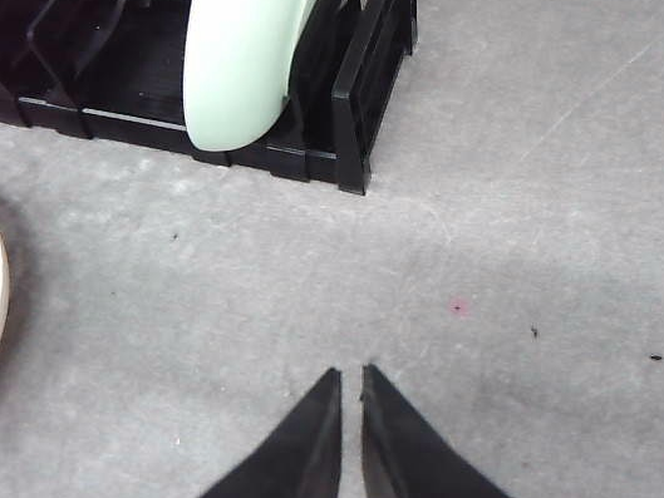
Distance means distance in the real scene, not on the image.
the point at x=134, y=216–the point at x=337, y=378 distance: 0.240 m
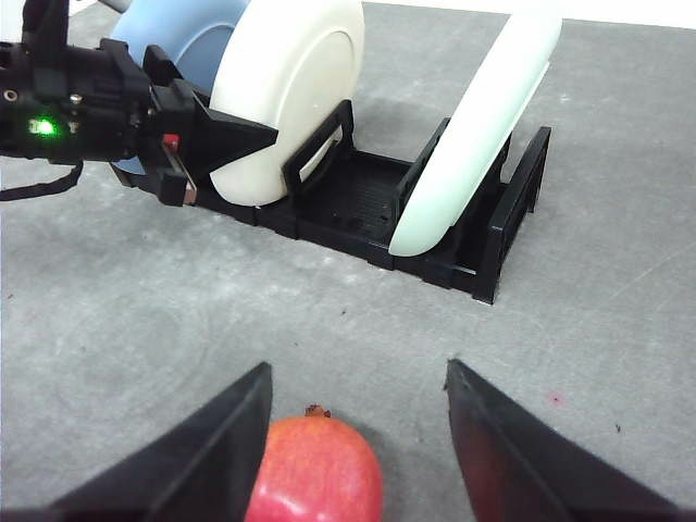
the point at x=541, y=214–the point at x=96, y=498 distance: 0.404 m
